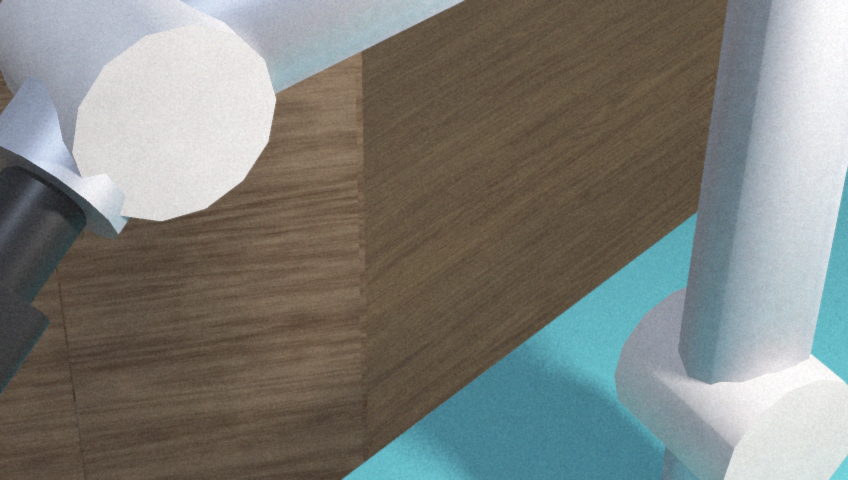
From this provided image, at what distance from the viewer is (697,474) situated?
41.59 inches

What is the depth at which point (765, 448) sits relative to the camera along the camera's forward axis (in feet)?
3.378

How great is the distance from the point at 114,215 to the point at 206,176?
0.159 ft

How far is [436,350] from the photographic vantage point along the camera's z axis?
96.43 inches

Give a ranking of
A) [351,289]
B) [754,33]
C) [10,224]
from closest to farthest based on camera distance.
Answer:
1. [10,224]
2. [754,33]
3. [351,289]

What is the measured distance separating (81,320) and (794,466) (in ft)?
3.546

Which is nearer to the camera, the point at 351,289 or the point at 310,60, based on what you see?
the point at 310,60

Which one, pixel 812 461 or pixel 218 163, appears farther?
pixel 812 461

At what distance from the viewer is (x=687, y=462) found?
106.2 centimetres

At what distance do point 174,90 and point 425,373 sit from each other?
5.305 feet

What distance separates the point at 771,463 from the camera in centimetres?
104.1

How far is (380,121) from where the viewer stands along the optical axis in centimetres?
295.1

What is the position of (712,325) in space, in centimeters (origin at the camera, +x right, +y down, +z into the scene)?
(16.5, 4.9, 102.0)

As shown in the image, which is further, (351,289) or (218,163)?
(351,289)

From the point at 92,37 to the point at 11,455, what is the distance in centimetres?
131.6

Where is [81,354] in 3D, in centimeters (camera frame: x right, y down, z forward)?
(-38.0, 12.7, 198.2)

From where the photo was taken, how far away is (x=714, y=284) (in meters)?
1.007

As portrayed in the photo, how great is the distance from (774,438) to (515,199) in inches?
68.54

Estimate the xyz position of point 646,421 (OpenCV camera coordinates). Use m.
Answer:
(0.136, 0.111, 1.090)

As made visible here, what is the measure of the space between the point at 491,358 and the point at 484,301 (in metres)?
0.130

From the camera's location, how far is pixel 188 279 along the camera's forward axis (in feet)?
6.429

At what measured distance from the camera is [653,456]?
4.158 feet

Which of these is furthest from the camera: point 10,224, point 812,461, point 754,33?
point 812,461
